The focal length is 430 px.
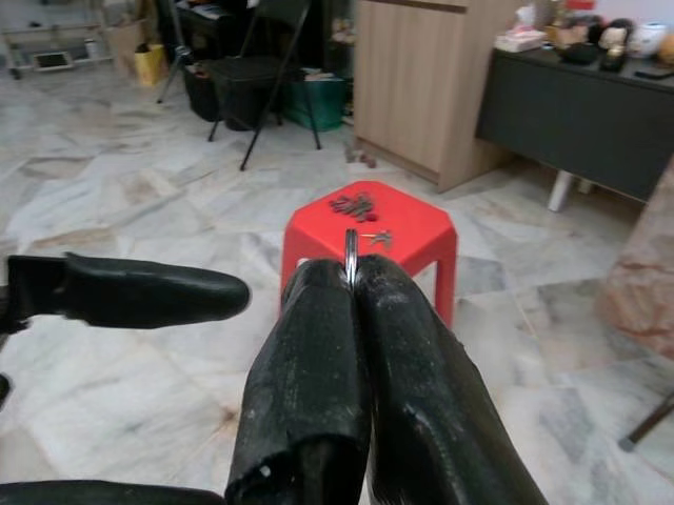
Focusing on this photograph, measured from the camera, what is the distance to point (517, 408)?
99.4cm

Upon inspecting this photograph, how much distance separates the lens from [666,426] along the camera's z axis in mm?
962

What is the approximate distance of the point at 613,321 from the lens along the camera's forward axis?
0.880 metres

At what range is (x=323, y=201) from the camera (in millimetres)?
900

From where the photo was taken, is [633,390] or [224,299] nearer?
[224,299]

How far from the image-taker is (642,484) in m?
0.864

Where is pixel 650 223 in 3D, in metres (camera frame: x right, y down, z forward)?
(0.587, -0.043, 0.779)

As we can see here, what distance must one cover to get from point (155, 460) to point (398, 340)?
1.012m

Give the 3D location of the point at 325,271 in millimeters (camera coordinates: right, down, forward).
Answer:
(-2, 5, 79)

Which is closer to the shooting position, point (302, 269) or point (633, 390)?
point (302, 269)

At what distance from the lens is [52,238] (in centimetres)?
152.9

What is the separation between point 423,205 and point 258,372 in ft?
2.831

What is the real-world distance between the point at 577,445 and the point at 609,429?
97mm

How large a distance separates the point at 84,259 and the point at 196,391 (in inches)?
38.29

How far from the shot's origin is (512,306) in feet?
4.139

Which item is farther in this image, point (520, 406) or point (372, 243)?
point (520, 406)

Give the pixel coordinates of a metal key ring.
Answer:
[350, 246]

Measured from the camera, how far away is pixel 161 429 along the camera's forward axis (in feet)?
3.103
